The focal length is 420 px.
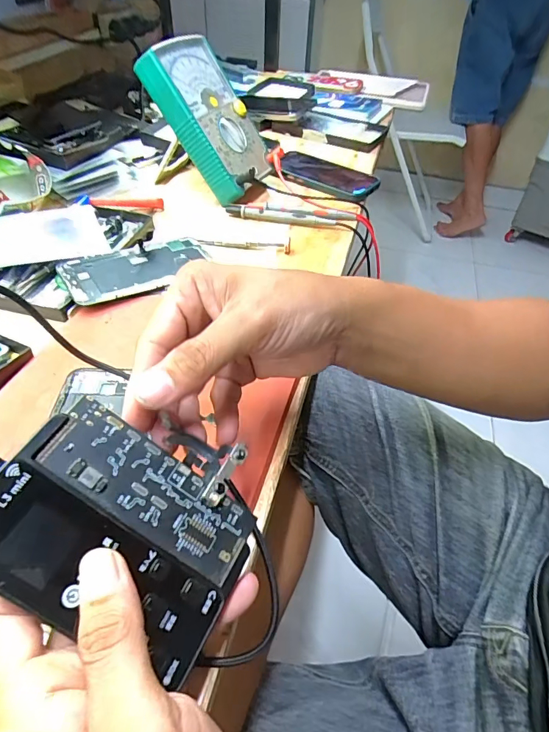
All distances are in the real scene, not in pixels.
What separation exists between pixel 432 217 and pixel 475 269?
511 millimetres

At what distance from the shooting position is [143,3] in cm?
98.9

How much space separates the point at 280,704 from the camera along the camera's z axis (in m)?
0.355

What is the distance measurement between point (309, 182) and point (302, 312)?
43.3cm

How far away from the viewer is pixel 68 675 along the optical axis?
0.468 ft

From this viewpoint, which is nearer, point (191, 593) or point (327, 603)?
point (191, 593)

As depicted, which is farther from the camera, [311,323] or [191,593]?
[311,323]

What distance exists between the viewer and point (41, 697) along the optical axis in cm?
13.3

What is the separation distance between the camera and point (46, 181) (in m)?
0.479

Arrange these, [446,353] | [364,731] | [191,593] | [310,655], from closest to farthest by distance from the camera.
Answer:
[191,593] < [446,353] < [364,731] < [310,655]

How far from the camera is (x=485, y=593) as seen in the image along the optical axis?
0.363 m

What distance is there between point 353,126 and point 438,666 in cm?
76.2

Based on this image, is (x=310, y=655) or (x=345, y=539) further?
(x=310, y=655)

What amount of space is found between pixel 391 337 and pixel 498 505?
0.781 feet

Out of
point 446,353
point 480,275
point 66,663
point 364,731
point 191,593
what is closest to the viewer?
point 66,663

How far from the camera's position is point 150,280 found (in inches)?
15.52

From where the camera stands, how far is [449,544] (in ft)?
1.221

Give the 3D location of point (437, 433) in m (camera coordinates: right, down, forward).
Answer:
(0.156, 0.065, 0.405)

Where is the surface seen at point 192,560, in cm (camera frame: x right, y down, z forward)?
(-3.6, 8.4, 18.3)

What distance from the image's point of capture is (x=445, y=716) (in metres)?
0.332

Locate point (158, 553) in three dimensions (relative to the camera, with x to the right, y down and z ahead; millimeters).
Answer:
(-49, 79, 177)

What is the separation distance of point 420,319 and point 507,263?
188.1 cm

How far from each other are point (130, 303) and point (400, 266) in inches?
63.17
